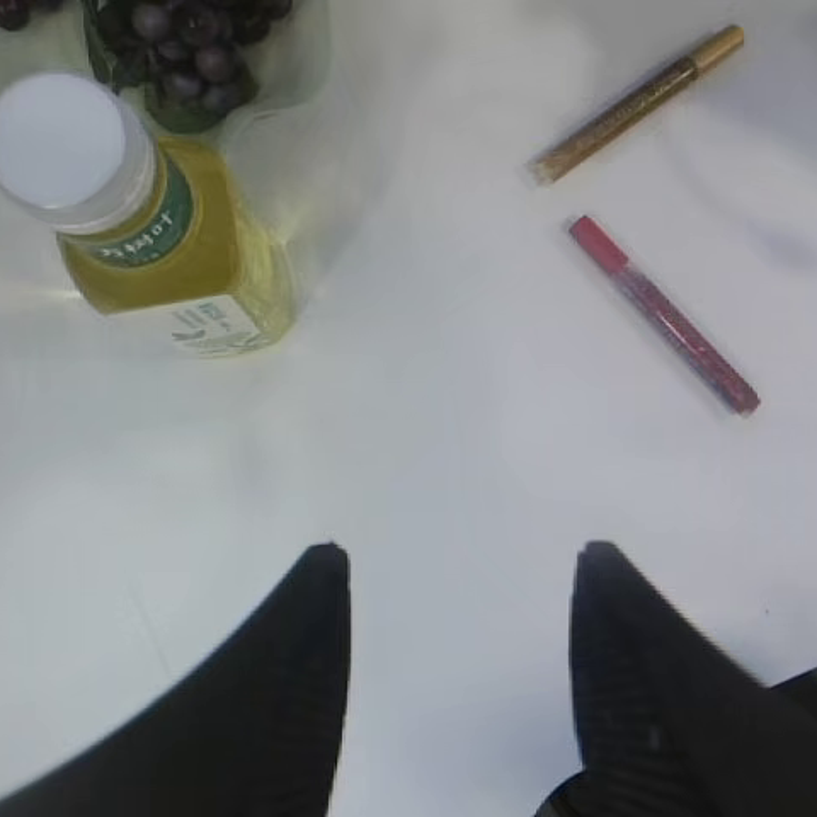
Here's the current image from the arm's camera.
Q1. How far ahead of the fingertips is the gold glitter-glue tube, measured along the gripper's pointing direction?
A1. approximately 0.361 meters

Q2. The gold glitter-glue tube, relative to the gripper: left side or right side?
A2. right

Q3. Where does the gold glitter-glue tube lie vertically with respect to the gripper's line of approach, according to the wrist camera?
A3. 0.067 meters up

